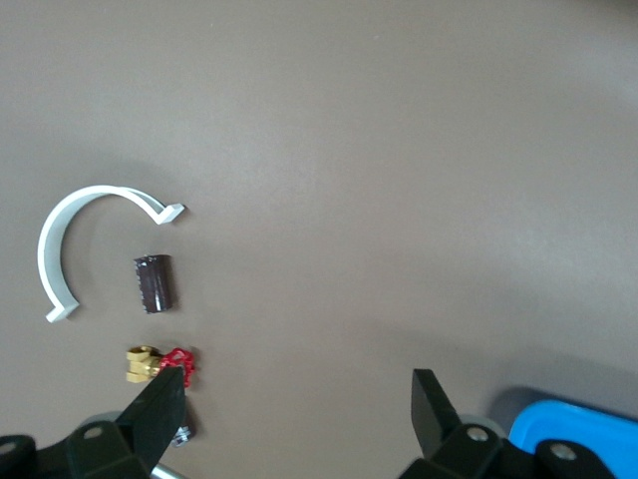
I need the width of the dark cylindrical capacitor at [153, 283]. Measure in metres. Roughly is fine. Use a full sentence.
The dark cylindrical capacitor at [153, 283] is roughly 0.04 m across.
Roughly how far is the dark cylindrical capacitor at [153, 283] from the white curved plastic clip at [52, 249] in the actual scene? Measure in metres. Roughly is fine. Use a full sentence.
Taking depth into account, the dark cylindrical capacitor at [153, 283] and the white curved plastic clip at [52, 249] are 0.13 m apart.
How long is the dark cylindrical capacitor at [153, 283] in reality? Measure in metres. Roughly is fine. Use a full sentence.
The real-world length of the dark cylindrical capacitor at [153, 283] comes to approximately 0.06 m.
